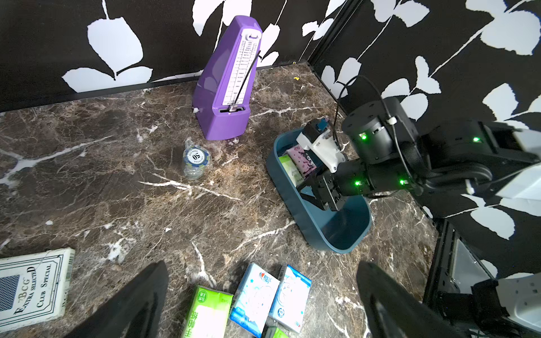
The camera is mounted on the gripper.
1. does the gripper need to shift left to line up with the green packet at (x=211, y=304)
yes
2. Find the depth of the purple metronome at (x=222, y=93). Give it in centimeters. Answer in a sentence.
The purple metronome at (x=222, y=93) sits about 33.2cm away.
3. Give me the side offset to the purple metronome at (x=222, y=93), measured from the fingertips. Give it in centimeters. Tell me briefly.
Probably 7.5cm left.
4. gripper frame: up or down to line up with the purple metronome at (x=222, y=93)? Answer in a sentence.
Go up.
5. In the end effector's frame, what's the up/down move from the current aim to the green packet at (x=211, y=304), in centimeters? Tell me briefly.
Approximately 18.1cm down.
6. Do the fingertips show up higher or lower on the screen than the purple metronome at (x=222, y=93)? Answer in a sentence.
The fingertips are lower in the picture.
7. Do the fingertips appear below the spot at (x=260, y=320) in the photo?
No.
